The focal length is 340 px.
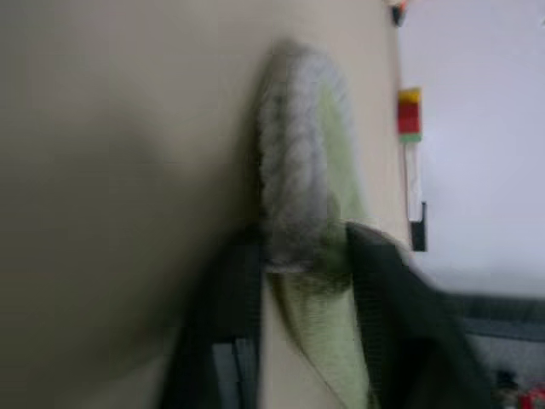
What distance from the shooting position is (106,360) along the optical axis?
0.062 metres

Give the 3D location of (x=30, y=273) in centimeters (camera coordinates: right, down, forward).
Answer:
(-3.7, 1.0, 5.0)

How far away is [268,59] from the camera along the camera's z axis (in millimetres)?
103

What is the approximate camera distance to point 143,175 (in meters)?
0.068

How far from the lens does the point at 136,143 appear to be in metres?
0.067

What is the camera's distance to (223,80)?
0.284ft

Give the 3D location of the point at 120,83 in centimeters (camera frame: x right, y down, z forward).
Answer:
(-2.9, -2.3, 6.4)

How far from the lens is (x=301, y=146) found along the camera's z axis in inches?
3.28

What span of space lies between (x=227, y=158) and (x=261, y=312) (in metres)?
0.040

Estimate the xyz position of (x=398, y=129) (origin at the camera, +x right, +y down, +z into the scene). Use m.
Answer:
(0.223, -0.135, 0.587)

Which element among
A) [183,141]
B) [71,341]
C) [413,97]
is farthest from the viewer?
[413,97]

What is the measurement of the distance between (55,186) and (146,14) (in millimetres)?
40

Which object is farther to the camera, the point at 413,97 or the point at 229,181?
the point at 413,97

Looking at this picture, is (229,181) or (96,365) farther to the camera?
(229,181)

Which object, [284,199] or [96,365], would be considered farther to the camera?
[284,199]

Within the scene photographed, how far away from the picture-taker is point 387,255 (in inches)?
3.00

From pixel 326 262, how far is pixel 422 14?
63.5cm

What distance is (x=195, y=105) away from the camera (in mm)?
79

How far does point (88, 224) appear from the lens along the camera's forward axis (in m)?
0.059

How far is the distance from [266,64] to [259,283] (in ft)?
0.219

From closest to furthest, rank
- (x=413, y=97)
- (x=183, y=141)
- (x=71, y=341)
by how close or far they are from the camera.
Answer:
(x=71, y=341), (x=183, y=141), (x=413, y=97)
